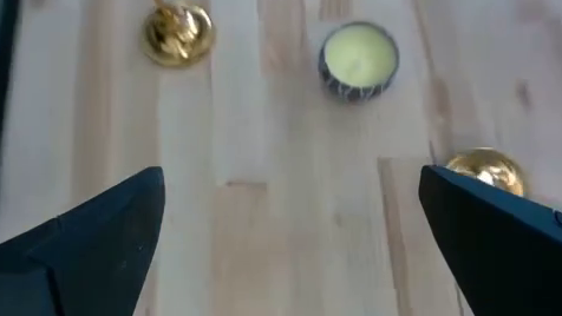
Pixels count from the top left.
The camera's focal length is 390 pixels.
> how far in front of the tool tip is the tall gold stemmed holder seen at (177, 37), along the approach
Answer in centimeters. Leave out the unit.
24.8
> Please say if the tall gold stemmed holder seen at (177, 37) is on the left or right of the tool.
left
